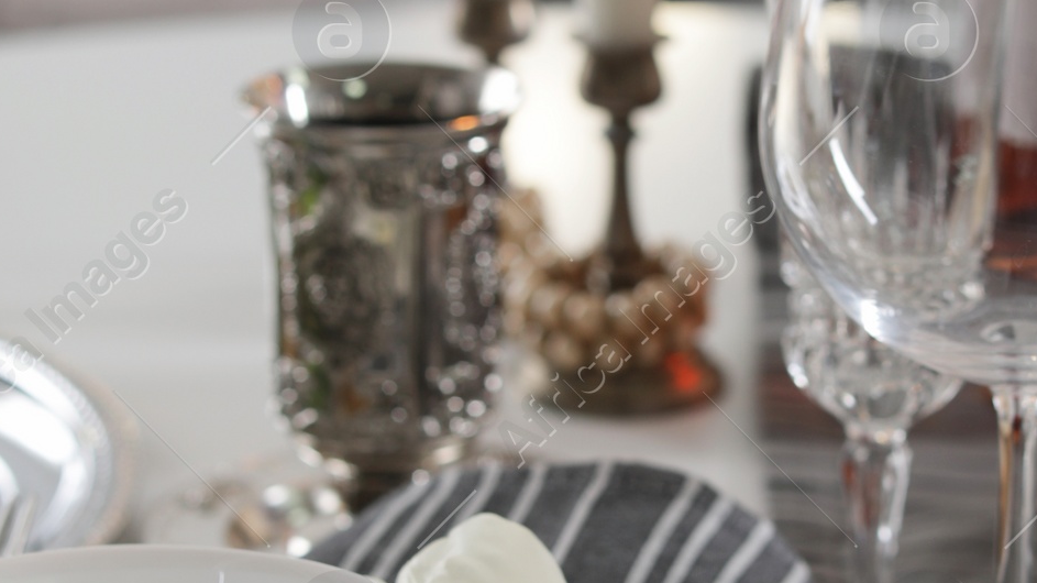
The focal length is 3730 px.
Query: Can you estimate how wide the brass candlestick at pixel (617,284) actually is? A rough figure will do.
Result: 2 inches
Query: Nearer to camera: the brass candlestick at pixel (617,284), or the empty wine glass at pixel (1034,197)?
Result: The empty wine glass
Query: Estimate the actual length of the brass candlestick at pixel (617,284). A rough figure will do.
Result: 4 inches
